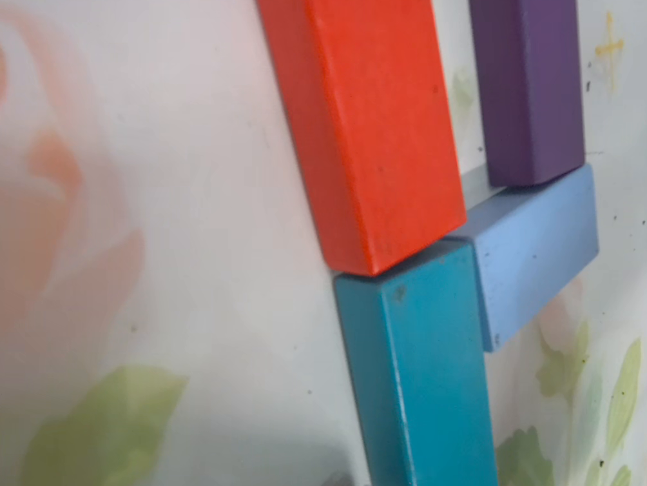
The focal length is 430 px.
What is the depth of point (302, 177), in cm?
8.3
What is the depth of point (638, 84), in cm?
18.4
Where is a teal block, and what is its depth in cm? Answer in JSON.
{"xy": [407, 310], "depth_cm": 8.4}
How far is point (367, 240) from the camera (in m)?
0.077
